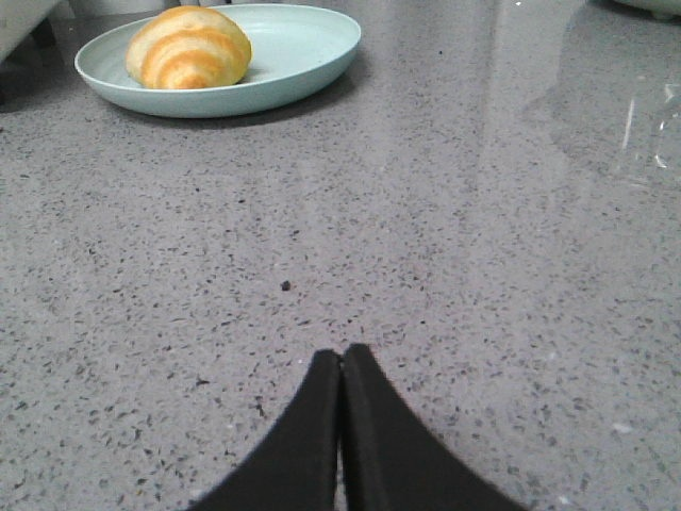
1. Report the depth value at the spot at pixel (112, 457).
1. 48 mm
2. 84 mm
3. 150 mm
3
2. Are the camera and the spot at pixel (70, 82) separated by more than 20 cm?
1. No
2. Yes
2
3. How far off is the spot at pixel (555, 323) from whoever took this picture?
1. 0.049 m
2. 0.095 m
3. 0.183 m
3
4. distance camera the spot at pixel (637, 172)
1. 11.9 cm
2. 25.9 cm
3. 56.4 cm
2
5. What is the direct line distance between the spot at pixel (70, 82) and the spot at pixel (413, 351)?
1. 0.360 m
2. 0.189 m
1
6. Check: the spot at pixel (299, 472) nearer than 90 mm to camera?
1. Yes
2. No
1
